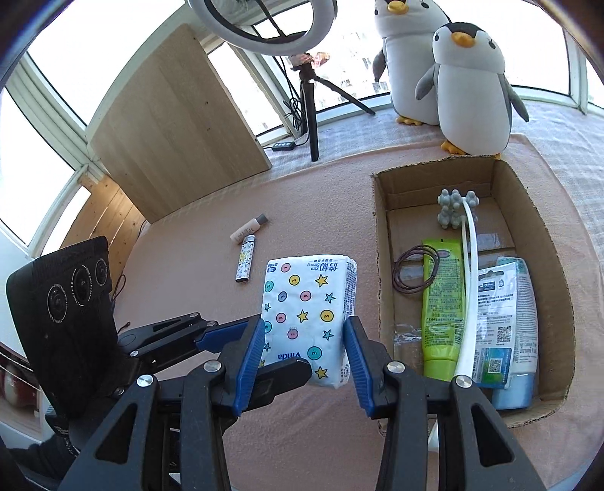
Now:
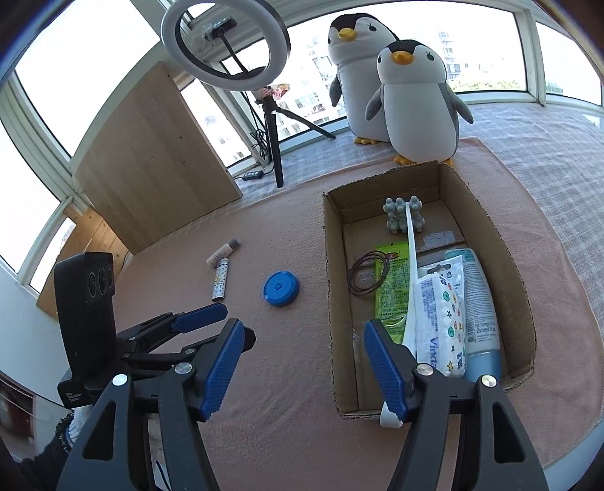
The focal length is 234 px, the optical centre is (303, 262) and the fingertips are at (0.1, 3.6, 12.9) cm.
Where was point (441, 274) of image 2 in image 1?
[493, 281]
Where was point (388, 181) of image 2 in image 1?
[441, 169]
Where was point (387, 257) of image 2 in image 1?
[438, 254]
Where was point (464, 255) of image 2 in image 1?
[517, 264]
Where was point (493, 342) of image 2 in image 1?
[532, 365]
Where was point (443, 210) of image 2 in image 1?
[494, 209]
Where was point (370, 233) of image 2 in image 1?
[417, 225]
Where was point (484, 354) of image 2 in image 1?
[522, 376]
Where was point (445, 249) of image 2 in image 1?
[495, 253]
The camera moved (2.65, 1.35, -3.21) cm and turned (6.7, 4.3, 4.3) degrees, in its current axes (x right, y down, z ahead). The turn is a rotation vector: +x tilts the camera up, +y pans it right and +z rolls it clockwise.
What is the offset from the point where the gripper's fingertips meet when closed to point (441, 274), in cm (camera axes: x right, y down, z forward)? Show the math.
In image 1: (493, 281)
Lens distortion: too large to triangulate
Depth by eye ≈ 20.0 cm
Right of the camera ≈ 13.6 cm
Down from the camera ≈ 1.1 cm
From the fingertips = (right, down, depth) − fingertips = (13.6, 1.1, 20.0) − (0.1, 3.6, 12.9) = (13.5, -2.5, 7.1) cm
Between the fingers? no
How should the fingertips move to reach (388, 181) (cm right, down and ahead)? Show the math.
In image 1: (441, 169)
Lens distortion: too large to triangulate
Depth by eye ≈ 27.2 cm
Right of the camera ≈ 10.9 cm
Down from the camera ≈ -10.4 cm
From the fingertips = (right, down, depth) − fingertips = (10.9, -10.4, 27.2) − (0.1, 3.6, 12.9) = (10.8, -14.0, 14.3) cm
Between the fingers? no
